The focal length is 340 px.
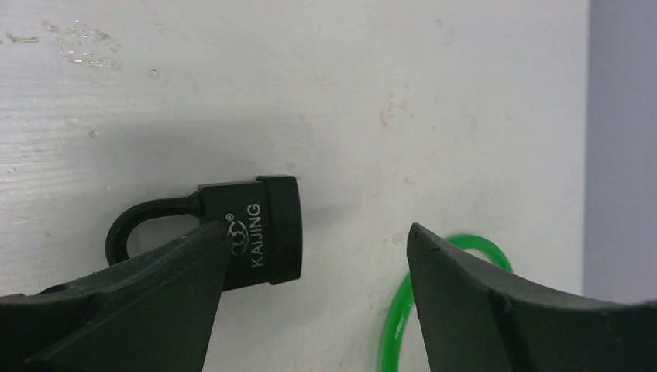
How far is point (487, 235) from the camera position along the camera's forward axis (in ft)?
1.045

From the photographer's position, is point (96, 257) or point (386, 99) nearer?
point (96, 257)

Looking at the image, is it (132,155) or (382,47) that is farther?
(382,47)

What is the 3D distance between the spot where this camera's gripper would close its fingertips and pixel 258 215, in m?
0.032

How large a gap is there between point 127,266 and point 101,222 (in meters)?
0.077

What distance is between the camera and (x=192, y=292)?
0.360 ft

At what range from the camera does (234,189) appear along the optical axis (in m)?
0.161

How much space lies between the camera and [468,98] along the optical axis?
28.9cm

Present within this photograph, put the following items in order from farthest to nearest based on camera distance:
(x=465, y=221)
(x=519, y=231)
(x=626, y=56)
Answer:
(x=626, y=56), (x=519, y=231), (x=465, y=221)

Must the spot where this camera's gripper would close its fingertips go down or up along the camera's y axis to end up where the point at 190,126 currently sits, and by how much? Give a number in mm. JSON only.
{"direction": "up", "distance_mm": 49}

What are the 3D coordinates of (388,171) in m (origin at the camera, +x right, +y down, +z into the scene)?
(0.045, -0.013, 0.244)

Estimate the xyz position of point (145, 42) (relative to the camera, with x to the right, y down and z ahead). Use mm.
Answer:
(-85, -69, 156)

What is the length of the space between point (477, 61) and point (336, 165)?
0.574 ft

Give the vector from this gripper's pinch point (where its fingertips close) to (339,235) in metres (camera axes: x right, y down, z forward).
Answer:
(0.014, 0.013, 0.075)

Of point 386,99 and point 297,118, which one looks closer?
point 297,118

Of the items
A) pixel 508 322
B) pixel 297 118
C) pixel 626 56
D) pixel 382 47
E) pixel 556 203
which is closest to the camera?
pixel 508 322

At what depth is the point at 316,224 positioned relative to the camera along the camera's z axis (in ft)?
0.703

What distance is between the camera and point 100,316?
67 mm

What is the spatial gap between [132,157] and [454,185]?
23.9 cm

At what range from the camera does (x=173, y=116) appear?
0.541 ft

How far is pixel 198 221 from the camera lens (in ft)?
0.519

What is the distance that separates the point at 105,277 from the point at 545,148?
1.374ft

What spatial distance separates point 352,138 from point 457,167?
11.5 centimetres

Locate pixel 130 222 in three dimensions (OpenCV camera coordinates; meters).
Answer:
(-0.086, 0.014, 0.147)

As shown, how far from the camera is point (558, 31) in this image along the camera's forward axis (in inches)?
14.42

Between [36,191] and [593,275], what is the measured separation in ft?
2.026

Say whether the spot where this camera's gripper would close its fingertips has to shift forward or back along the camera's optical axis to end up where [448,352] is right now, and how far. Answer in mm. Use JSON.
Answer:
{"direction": "back", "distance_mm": 54}
